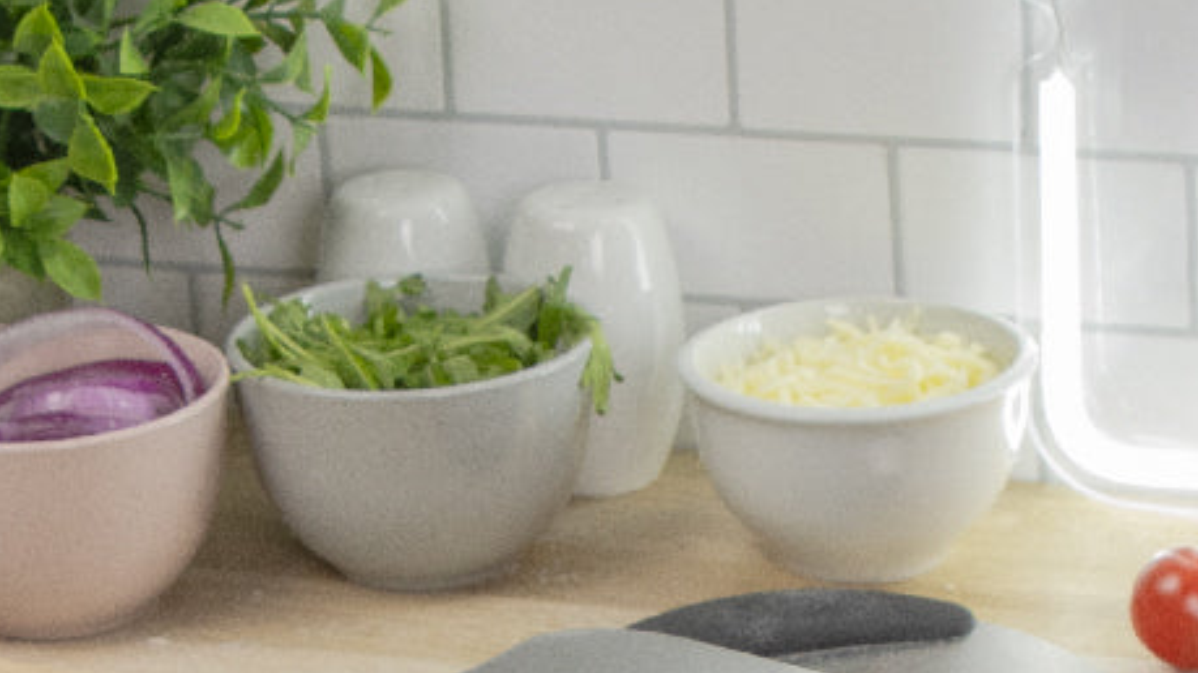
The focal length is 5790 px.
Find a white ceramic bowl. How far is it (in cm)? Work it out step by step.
Pixel: (416, 457)
Edges: (254, 447), (580, 468)
Size in the image = √((580 - 254)² + (468 - 447)²) = 327 px
Physical size ≈ 9.2 cm
Distance from the camera = focal length · physical size / size in the image = 5790 · 9.2 / 327 = 162.9 cm
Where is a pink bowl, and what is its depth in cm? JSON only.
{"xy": [43, 502], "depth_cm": 160.8}
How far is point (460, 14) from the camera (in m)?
1.74
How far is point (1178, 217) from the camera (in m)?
1.67
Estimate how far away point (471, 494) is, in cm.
163.1
